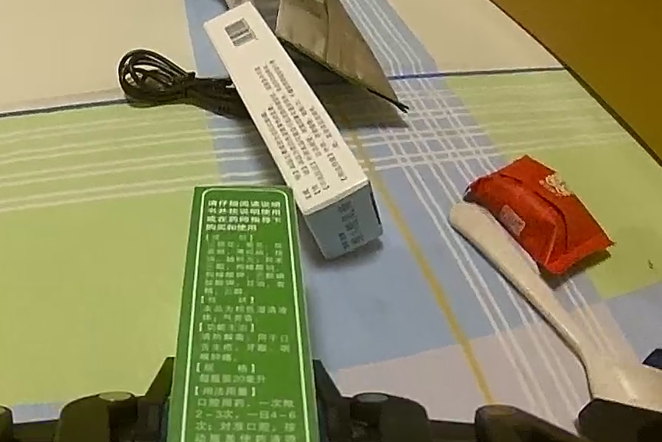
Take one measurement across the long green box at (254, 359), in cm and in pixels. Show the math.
Physical span ≈ 2.9 cm
Edge pixels: (176, 358), (312, 360)
Span in the image = sqrt((312 - 176)^2 + (360 - 358)^2) = 136 px
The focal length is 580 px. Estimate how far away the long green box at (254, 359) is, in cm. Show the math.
Distance = focal length * physical span / span in the image = 580 * 2.9 / 136 = 12.4 cm
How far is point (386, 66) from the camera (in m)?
0.333
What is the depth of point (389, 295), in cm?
21.9
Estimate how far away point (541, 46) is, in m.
0.366
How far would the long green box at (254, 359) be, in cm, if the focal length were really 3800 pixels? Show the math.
Distance = focal length * physical span / span in the image = 3800 * 2.9 / 136 = 81.0 cm
